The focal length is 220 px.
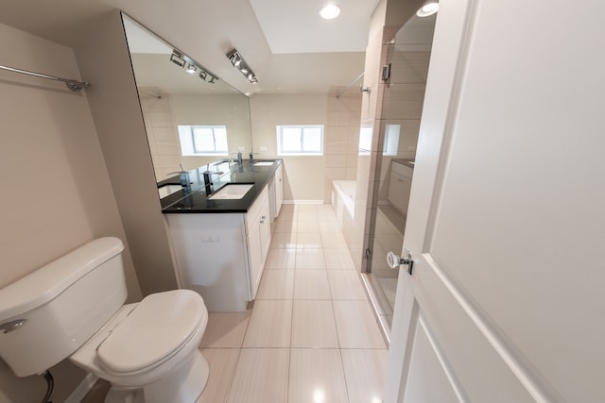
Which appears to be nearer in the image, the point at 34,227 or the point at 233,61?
the point at 34,227

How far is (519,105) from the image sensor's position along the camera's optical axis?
1.40ft

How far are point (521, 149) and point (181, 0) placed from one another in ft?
5.65

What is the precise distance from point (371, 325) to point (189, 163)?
207 centimetres

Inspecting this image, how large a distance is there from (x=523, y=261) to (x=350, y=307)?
1.72 metres

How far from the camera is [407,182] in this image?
66.3 inches

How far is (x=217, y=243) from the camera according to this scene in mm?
1672

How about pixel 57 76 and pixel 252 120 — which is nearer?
pixel 57 76

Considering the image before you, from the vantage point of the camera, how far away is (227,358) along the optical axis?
4.99ft

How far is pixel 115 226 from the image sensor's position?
1452 millimetres

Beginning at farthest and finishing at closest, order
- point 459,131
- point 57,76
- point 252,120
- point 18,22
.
point 252,120 → point 57,76 → point 18,22 → point 459,131

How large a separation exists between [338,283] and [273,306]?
683mm

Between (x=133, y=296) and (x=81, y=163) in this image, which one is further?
(x=133, y=296)

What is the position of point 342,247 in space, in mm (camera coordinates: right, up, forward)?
(520, -599, 2904)

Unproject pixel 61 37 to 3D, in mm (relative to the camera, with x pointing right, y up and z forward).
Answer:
(-1163, 795, 1086)

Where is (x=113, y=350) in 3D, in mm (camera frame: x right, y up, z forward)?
(-869, -688, 1035)

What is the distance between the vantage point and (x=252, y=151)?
4.21 meters

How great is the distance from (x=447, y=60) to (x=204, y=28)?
1680 millimetres

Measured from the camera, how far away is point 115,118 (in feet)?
4.25

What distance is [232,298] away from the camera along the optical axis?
1.84 metres

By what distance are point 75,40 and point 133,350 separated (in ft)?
5.08

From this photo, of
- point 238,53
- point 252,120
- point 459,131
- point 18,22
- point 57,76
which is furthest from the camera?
point 252,120

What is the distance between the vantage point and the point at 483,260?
51cm
